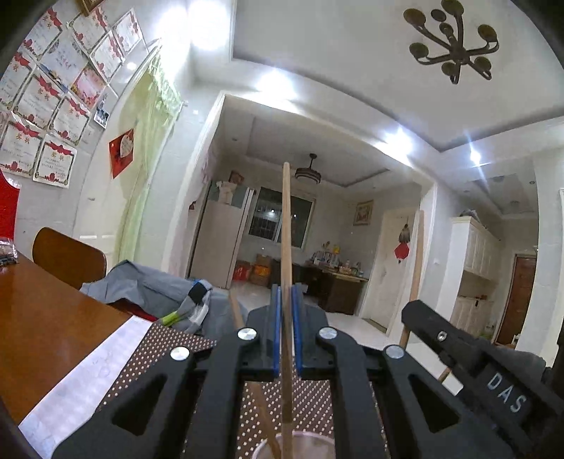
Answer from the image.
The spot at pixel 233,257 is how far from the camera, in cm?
344.1 cm

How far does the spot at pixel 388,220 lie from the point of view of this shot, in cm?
356.7 cm

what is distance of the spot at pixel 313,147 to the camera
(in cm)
339.1 cm

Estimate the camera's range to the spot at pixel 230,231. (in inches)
134.3 in

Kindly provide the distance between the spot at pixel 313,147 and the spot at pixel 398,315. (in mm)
2932 mm

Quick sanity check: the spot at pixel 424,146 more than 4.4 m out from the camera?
no

